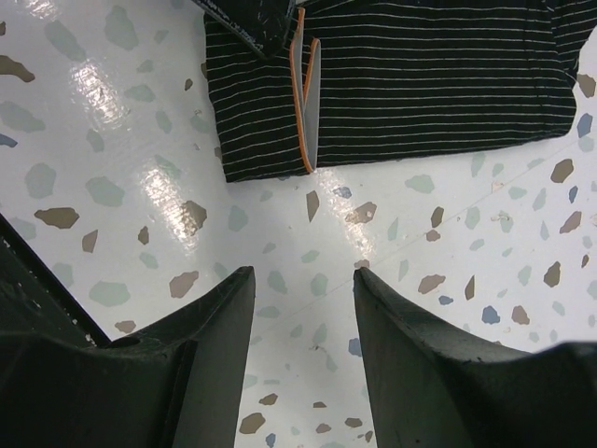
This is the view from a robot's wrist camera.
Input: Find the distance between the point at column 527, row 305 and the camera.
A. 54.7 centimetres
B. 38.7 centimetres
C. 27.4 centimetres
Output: C. 27.4 centimetres
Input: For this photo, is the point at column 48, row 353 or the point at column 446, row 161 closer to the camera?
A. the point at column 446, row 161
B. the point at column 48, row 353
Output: B. the point at column 48, row 353
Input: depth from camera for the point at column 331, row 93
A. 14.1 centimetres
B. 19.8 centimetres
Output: B. 19.8 centimetres
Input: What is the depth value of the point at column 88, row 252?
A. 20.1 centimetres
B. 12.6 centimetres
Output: A. 20.1 centimetres
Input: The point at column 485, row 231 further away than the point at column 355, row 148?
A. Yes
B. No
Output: A. Yes
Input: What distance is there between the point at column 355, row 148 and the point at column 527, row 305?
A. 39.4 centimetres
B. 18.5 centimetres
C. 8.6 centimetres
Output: B. 18.5 centimetres
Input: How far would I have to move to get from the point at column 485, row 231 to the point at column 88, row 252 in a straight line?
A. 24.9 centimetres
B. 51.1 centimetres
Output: A. 24.9 centimetres
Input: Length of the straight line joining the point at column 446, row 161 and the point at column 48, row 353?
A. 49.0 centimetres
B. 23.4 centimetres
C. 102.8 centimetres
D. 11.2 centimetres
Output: B. 23.4 centimetres
